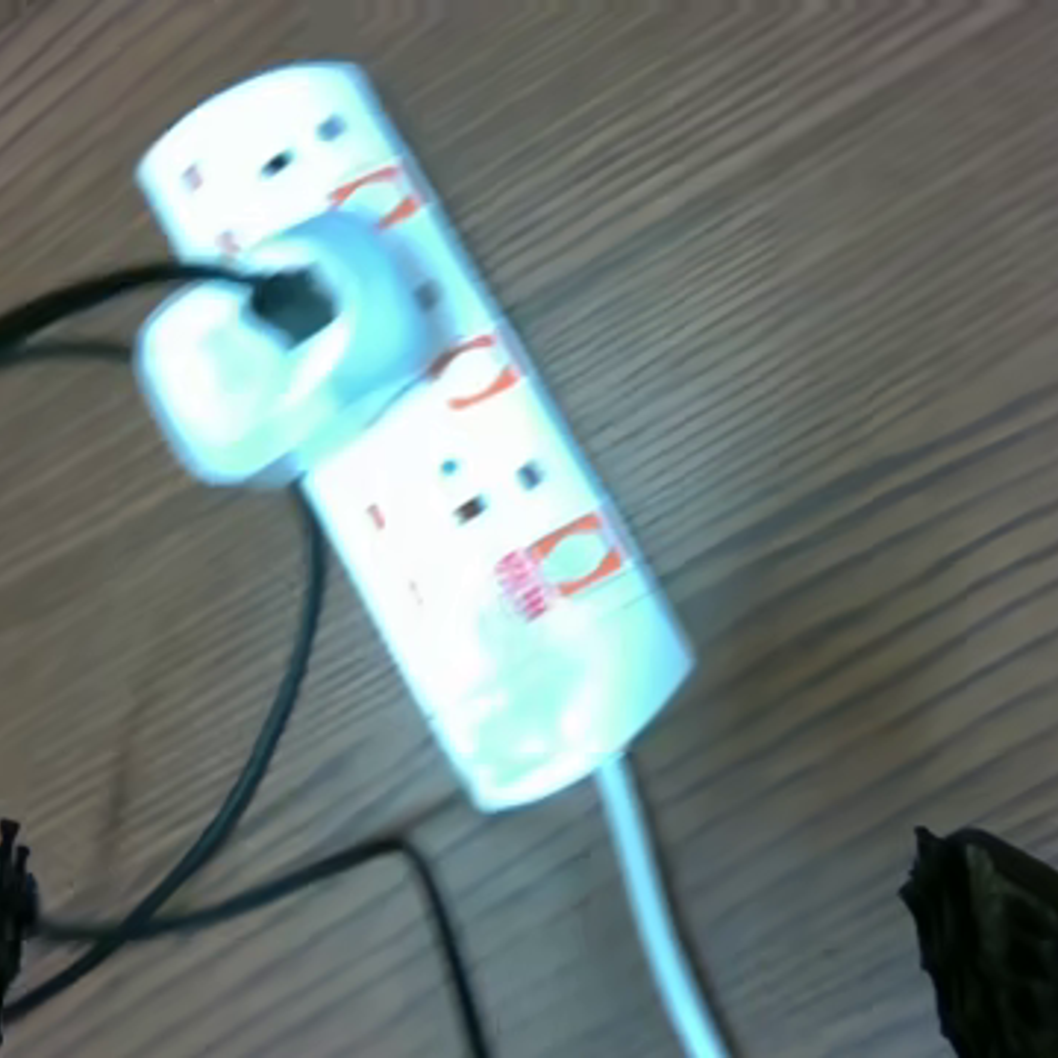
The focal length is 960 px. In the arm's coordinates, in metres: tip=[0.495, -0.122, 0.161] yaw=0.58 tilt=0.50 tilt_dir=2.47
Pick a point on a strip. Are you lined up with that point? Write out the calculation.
Strip: at (551, 692)
Spot straight below the gripper: (589, 689)
Gap right in the image ≈ -0.010 m
Gap up in the image ≈ -0.002 m
Image right, in the arm's axes = (cos(yaw), sin(yaw)) = (cos(0.58), sin(0.58)) = (0.836, 0.548)
Image up, in the arm's axes = (-sin(yaw), cos(yaw)) = (-0.548, 0.836)
Move = gap right · image right + gap up · image up = -0.010 · (0.836, 0.548) + (-0.002) · (-0.548, 0.836) = (-0.007, -0.007) m
Goal = tip + move = (0.495, -0.122) + (-0.007, -0.007) = (0.488, -0.129) m
Distance to move = √((-0.007)² + (-0.007)²) = 0.010 m
Lined up (within 0.02 m)? 0.010 < 0.02, so yes
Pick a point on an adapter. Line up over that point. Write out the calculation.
Adapter: at (248, 368)
Spot straight below the gripper: (589, 689)
Gap right in the image ≈ -0.079 m
Gap up in the image ≈ 0.077 m
Image right, in the arm's axes = (cos(yaw), sin(yaw)) = (cos(0.58), sin(0.58)) = (0.836, 0.548)
Image up, in the arm's axes = (-sin(yaw), cos(yaw)) = (-0.548, 0.836)
Move = gap right · image right + gap up · image up = -0.079 · (0.836, 0.548) + 0.077 · (-0.548, 0.836) = (-0.108, 0.021) m
Goal = tip + move = (0.495, -0.122) + (-0.108, 0.021) = (0.387, -0.101) m
Distance to move = √((-0.108)² + 0.021²) = 0.110 m
Lined up before moving (within 0.02 m)? 0.110 ≥ 0.02, so no
